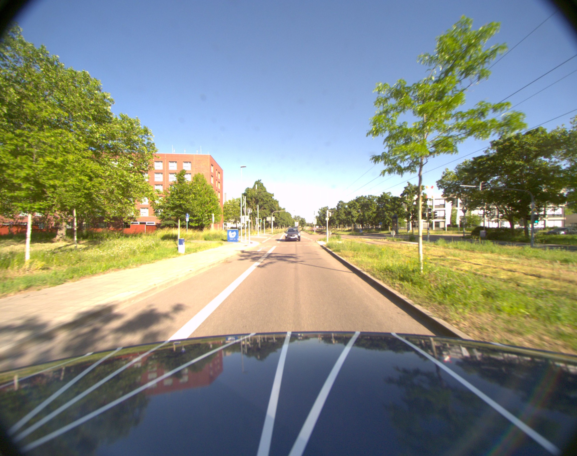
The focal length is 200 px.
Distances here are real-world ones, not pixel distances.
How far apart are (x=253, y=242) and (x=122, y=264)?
15.0m

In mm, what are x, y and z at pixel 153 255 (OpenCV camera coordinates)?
(-7195, 1359, 10718)

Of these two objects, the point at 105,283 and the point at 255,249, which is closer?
the point at 105,283

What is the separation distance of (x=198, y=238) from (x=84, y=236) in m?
13.3

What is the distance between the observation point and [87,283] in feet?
19.9

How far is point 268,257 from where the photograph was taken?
12352mm

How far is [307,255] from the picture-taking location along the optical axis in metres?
11.4

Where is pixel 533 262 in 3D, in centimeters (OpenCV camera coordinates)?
(977, 130, 810)

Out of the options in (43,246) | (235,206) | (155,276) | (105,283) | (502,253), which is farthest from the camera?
(235,206)

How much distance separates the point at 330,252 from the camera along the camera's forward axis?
39.8ft

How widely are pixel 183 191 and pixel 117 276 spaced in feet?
29.5

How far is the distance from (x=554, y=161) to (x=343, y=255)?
35.3 metres

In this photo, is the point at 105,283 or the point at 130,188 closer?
the point at 105,283

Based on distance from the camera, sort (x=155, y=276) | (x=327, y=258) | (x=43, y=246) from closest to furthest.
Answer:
1. (x=155, y=276)
2. (x=327, y=258)
3. (x=43, y=246)

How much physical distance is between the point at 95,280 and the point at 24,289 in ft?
4.84

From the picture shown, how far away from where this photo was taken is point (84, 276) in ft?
21.0

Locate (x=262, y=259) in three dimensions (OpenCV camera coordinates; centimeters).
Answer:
(-155, 164, 1142)

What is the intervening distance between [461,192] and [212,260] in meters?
41.0

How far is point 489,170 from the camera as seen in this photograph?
26444 millimetres

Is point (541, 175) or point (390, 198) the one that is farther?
point (390, 198)

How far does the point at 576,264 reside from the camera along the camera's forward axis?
7734mm

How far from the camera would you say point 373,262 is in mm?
7902

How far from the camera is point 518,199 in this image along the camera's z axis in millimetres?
26909
